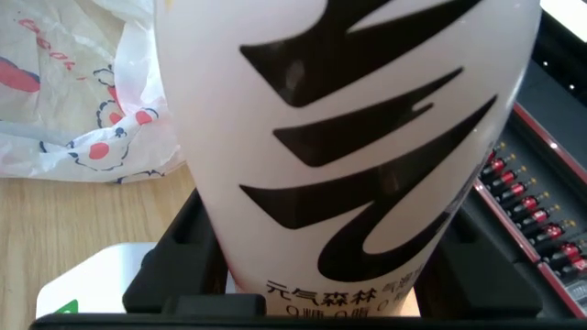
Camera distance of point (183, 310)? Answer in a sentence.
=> In camera coordinates, point (183, 310) has a depth of 6.2 centimeters.
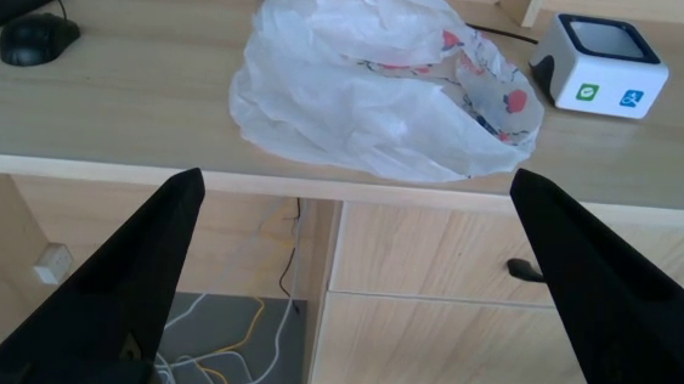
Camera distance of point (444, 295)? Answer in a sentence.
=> In camera coordinates, point (444, 295) has a depth of 42.9 centimeters.
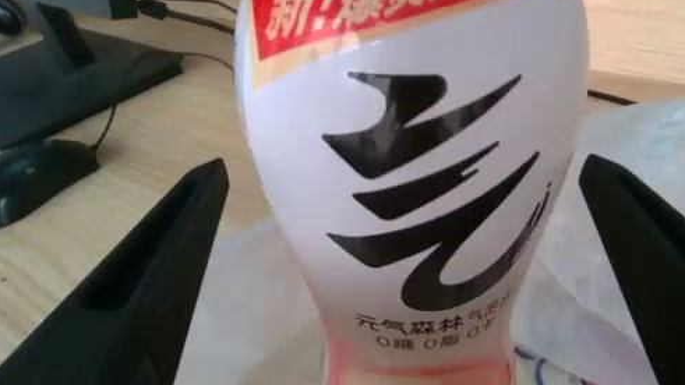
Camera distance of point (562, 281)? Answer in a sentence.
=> In camera coordinates, point (562, 281) has a depth of 16.1 centimeters.
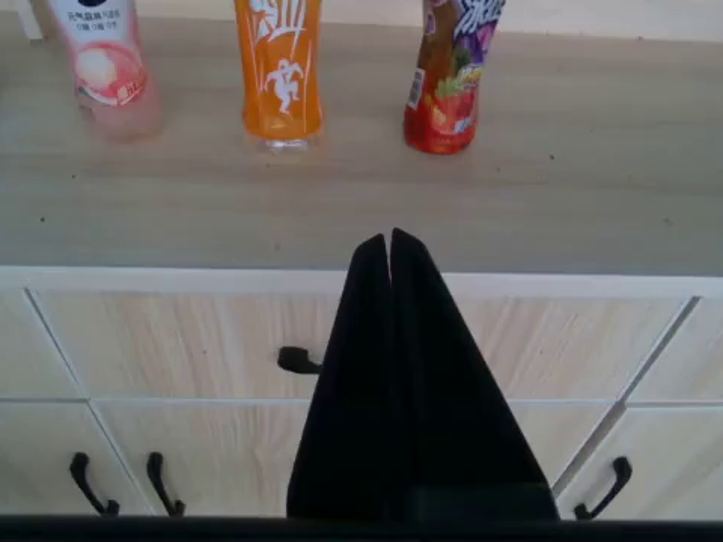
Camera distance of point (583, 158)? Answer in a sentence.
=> In camera coordinates, point (583, 158) has a depth of 40.5 centimeters.
